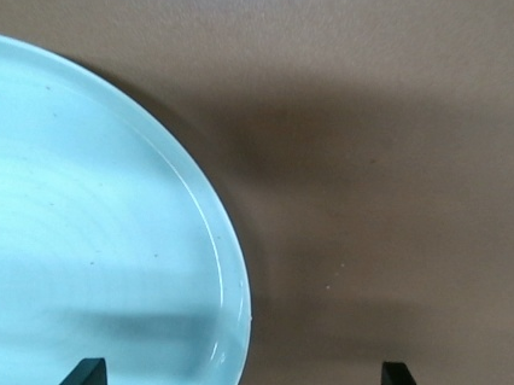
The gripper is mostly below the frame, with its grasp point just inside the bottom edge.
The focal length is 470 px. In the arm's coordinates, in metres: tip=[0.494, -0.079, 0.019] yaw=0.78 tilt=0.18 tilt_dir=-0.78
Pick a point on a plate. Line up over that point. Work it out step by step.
Plate: at (35, 262)
Going straight down, the gripper lands at: (250, 353)
Offset right in the picture ≈ -0.079 m
Offset up in the picture ≈ 0.034 m
Picture right, in the arm's axes = (cos(yaw), sin(yaw)) = (cos(0.78), sin(0.78)) = (0.711, 0.703)
Picture up, in the arm's axes = (-sin(yaw), cos(yaw)) = (-0.703, 0.711)
Move = offset right · picture right + offset up · picture up = -0.079 · (0.711, 0.703) + 0.034 · (-0.703, 0.711) = (-0.080, -0.031) m
Target = tip + move = (0.494, -0.079) + (-0.080, -0.031) = (0.414, -0.110) m
Distance to move = √((-0.080)² + (-0.031)²) = 0.086 m
Lined up before moving (within 0.02 m)? 0.086 ≥ 0.02, so no
